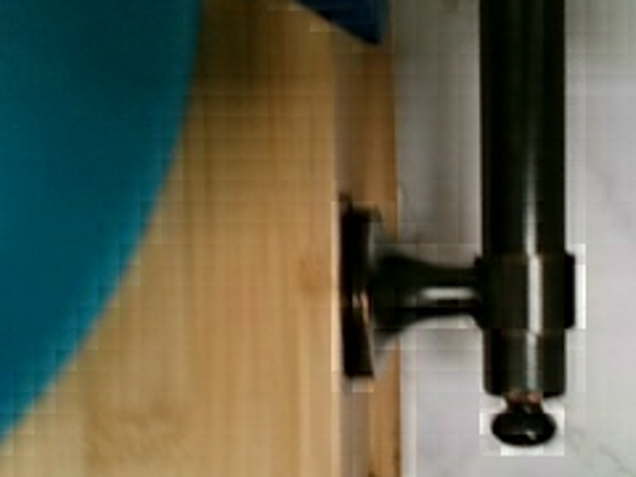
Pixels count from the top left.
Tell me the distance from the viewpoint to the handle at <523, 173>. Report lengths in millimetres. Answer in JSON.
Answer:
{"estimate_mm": 190}
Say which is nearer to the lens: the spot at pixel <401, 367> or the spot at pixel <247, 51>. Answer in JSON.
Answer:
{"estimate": "spot at pixel <247, 51>"}
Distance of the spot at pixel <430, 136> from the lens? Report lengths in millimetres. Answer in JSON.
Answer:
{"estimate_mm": 283}
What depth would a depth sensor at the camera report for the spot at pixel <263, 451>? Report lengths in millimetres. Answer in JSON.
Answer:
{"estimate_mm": 163}
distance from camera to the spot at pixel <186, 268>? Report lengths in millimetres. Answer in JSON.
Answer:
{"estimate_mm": 164}
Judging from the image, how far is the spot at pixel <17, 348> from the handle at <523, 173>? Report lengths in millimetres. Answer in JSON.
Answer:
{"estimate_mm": 114}
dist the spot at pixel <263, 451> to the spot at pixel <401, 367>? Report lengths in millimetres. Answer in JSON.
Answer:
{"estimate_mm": 132}
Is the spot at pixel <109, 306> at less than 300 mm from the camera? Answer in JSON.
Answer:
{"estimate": true}
